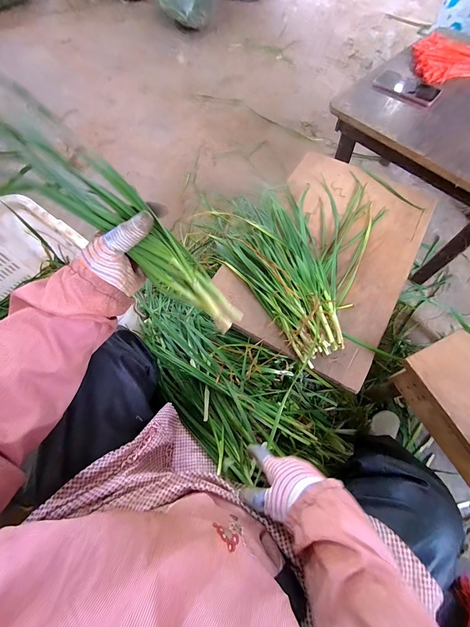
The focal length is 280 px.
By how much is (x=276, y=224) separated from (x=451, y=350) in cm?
40.6

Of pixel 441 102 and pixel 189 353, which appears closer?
pixel 189 353

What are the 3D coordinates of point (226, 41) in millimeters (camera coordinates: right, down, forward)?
(-55, -1724, 1753)

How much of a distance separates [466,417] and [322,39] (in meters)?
2.344

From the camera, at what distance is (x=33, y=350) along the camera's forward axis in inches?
10.70

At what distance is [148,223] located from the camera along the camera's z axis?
0.290 m

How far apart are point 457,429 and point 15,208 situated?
1031 mm

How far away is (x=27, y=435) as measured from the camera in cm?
26.9

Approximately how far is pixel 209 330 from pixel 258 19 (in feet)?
7.714

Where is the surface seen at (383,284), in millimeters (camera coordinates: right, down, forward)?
(303, -58, 565)

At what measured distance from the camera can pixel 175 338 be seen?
0.618 m

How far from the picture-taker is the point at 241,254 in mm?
583

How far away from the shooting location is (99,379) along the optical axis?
0.400 metres

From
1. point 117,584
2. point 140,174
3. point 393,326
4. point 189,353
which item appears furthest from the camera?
point 140,174

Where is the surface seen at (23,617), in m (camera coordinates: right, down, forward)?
(-0.125, 0.179, 0.163)

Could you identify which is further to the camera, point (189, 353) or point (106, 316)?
point (189, 353)

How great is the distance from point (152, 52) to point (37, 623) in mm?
2396

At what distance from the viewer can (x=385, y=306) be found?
1.793 feet

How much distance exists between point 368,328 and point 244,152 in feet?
3.530

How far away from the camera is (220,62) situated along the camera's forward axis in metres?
1.646

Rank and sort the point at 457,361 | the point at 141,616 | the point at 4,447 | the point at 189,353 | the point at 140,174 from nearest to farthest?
the point at 141,616
the point at 4,447
the point at 457,361
the point at 189,353
the point at 140,174

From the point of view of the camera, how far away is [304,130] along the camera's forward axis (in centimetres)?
134.1

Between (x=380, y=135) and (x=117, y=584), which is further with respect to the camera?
(x=380, y=135)
